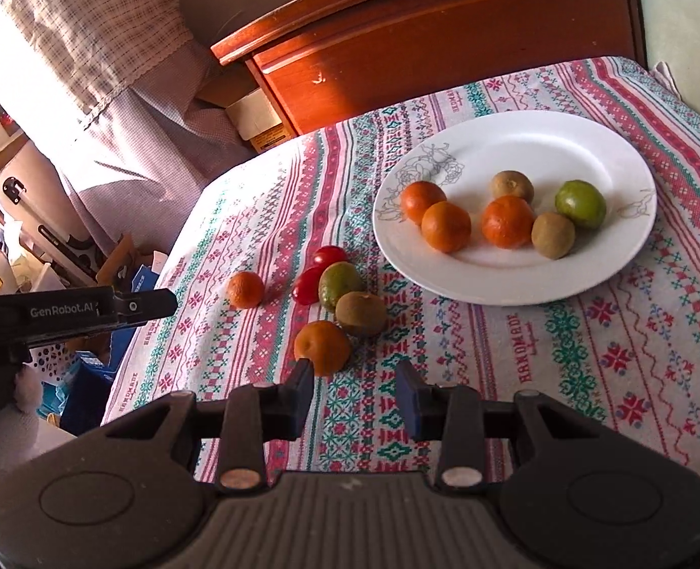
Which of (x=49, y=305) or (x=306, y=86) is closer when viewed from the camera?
(x=49, y=305)

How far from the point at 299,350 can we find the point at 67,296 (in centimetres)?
13.0

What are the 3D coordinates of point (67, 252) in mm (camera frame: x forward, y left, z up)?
(665, 627, 69)

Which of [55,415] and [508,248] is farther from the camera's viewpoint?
[55,415]

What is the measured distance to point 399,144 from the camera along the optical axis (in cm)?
34.1

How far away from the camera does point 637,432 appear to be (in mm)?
122

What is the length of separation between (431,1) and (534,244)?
0.275m

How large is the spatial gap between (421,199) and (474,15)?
0.234 meters

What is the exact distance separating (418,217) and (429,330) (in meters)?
0.079

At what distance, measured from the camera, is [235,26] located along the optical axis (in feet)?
2.210

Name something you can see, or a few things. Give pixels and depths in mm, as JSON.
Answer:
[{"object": "green fruit", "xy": [339, 285], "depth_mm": 236}, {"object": "white plate", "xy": [594, 152], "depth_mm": 224}, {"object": "kiwi", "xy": [360, 312], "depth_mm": 212}, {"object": "green lime", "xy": [580, 204], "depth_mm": 182}]

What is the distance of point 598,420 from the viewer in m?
0.135

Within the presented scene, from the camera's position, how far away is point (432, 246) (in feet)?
0.749

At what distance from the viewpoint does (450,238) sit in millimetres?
219

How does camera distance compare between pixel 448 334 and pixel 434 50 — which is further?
pixel 434 50

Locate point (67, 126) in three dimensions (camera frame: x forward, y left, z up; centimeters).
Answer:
(45.9, 47.5, 26.3)

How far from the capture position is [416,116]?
1.195 feet

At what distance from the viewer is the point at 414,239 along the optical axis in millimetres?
244
